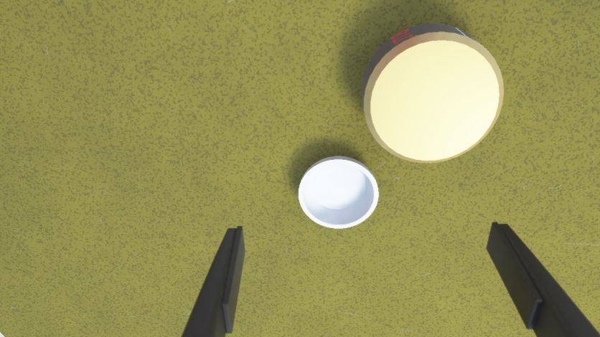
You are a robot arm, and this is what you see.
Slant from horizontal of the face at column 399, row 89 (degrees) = 0°
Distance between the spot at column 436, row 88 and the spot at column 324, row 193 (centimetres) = 11.9 cm
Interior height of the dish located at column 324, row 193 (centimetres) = 1.4 cm
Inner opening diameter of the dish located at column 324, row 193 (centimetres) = 5.2 cm
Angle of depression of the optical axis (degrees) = 62°
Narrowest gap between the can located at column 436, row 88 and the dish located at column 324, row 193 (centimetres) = 2.4 cm
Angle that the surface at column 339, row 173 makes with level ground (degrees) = 0°
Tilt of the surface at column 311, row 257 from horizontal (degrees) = 0°
